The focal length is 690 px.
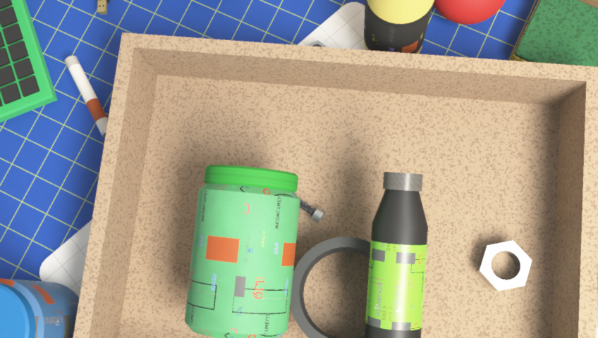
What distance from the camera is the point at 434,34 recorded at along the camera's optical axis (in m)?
0.651

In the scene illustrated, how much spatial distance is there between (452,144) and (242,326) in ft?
0.839

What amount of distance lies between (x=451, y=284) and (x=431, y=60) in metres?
0.195

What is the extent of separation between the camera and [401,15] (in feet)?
1.725

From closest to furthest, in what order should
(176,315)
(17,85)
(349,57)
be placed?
(349,57)
(176,315)
(17,85)

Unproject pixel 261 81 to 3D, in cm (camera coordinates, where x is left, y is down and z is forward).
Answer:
(3.5, -8.2, 64.7)

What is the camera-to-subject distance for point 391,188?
52.0 centimetres

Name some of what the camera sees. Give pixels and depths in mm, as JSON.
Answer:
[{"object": "marker", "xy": [87, 94], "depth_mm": 653}, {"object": "jar", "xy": [242, 253], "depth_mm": 515}, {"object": "nut", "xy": [518, 260], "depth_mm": 586}, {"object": "bottle", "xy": [397, 260], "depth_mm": 510}]

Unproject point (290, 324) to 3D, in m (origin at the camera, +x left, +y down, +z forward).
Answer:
(0.008, 0.137, 0.607)

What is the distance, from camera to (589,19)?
2.014 ft

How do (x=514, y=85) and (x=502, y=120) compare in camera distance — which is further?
(x=502, y=120)

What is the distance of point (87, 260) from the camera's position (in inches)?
22.00

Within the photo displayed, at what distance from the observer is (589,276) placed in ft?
1.726

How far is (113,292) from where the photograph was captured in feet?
1.946

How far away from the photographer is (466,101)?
2.076ft

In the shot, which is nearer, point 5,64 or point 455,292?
point 455,292

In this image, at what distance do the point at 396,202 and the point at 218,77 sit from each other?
22.9 cm

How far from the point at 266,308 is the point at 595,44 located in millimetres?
369
